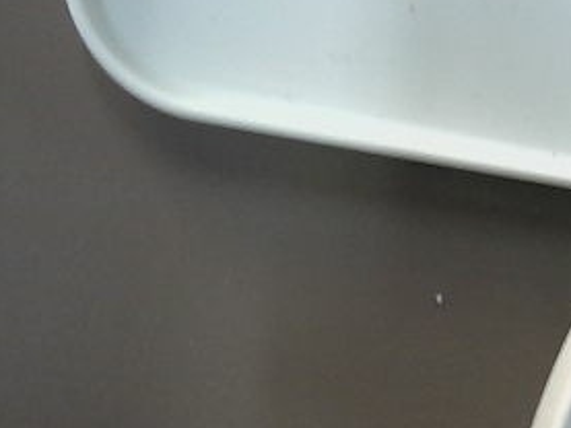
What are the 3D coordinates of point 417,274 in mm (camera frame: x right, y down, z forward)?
(38, 17, 273)

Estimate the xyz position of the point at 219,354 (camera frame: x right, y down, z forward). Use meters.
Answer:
(-0.018, 0.039, 0.264)

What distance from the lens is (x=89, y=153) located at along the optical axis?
25.8 centimetres

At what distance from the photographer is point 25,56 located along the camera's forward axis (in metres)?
0.256

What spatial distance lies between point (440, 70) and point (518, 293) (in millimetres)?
69

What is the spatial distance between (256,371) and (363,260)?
0.043m

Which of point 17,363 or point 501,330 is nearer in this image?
point 17,363

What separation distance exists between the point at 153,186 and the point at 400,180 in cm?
6.8

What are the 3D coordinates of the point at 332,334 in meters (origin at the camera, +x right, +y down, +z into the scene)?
(0.013, 0.034, 0.269)

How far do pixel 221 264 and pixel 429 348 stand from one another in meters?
0.065

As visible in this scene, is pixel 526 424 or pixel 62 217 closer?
pixel 62 217

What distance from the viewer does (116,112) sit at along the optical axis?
0.851ft

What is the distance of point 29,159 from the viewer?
256mm

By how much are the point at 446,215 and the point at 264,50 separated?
0.068 m

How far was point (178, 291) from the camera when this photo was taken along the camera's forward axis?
0.262 metres

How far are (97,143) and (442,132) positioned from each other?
93mm

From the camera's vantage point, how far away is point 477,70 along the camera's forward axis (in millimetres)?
273

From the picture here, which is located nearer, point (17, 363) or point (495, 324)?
point (17, 363)

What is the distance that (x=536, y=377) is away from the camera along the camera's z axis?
0.279 metres

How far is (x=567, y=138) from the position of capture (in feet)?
0.911

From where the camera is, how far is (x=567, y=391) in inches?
5.96
